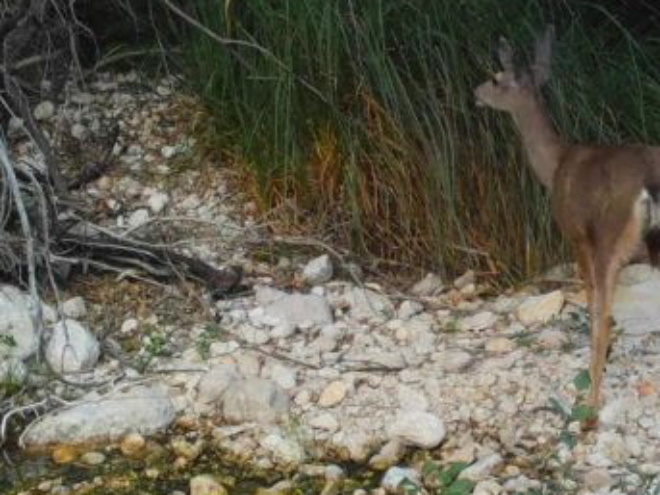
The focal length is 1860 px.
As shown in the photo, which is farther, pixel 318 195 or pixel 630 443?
pixel 318 195

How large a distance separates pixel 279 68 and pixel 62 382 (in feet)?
6.66

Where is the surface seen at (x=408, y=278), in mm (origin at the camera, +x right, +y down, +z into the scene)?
(330, 129, 7770)

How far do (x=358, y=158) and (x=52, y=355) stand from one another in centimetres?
174

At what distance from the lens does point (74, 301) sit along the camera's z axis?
7.31m

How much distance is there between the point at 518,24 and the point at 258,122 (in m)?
1.26

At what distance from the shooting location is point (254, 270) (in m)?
7.80

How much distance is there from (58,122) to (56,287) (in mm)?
1834

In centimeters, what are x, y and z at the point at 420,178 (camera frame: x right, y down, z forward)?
(38, -29, 785)

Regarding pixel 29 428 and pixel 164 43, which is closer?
pixel 29 428

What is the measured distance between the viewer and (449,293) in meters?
7.62

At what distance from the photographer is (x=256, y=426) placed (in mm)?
6464

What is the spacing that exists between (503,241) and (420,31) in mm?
1043

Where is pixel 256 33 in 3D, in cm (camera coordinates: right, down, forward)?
(-34, -98, 853)

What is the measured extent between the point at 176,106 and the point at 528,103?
98.3 inches

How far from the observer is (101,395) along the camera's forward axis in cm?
668

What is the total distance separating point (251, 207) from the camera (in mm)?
8200

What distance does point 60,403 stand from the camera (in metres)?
6.66

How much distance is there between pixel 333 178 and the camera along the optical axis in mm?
7998

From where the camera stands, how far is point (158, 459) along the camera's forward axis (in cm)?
630

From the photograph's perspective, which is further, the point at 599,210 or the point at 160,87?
the point at 160,87
